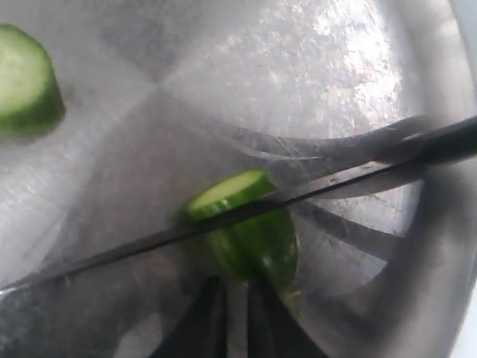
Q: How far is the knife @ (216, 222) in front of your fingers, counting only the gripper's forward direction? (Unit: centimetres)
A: Counting only the direction the gripper points, the knife @ (216, 222) is ahead of the jaw tips by 0.7 cm.
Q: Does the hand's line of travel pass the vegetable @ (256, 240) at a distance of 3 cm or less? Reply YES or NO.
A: YES
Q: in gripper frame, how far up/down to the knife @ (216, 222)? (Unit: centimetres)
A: The up/down move of the end effector in its own frame that lines it up with the knife @ (216, 222) is 2.3 cm up.
